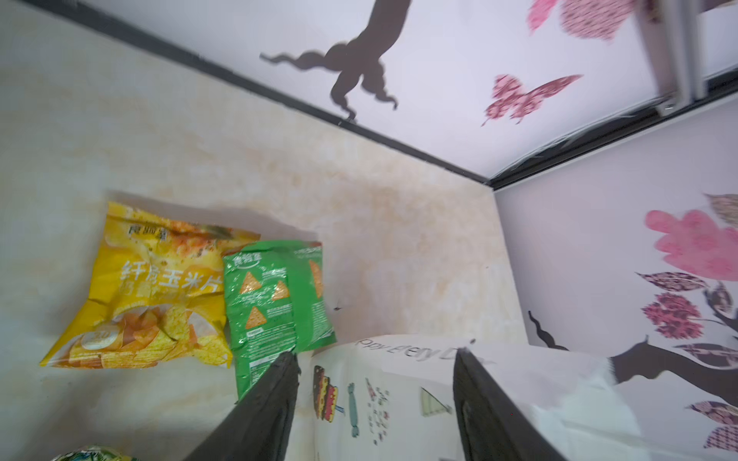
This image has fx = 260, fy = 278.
If a box is put right beside the close yellow crinkly foil packet at pixel (150, 317) on its right-hand side in the picture, is it horizontally closer to the green packet at pixel (273, 272) than the close yellow crinkly foil packet at pixel (150, 317) is?
=> yes
After rotating the image a quarter turn to the left, would the green packet at pixel (273, 272) sit above or below the close yellow crinkly foil packet at pixel (150, 317)?
=> above
